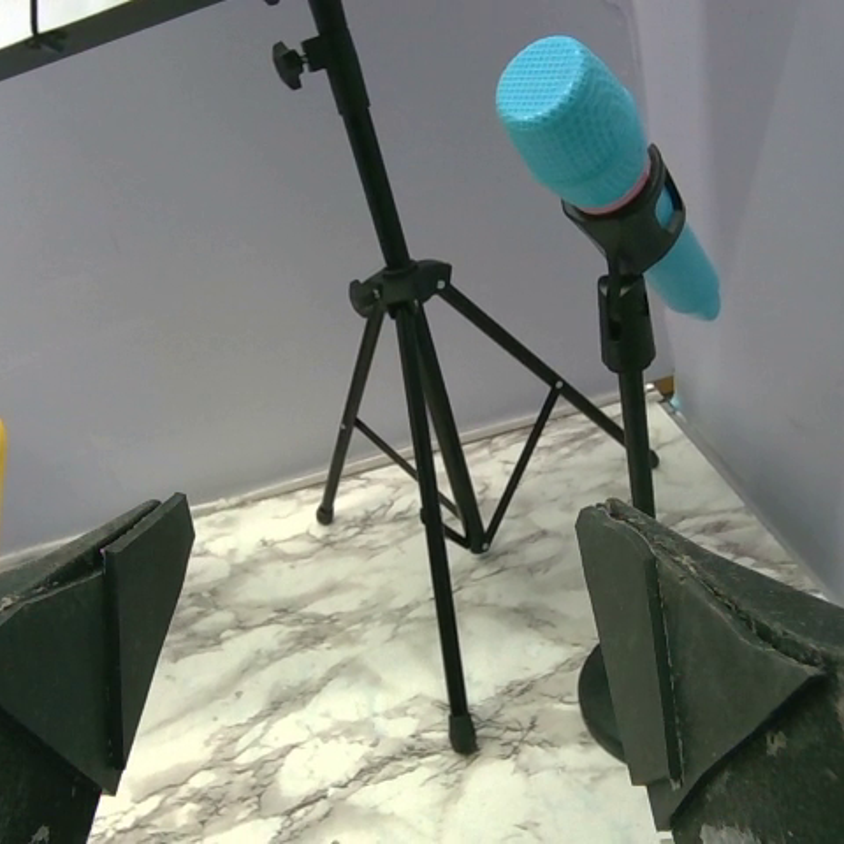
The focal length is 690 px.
> How far must the fingertips go to be at the blue microphone?
16.1 centimetres
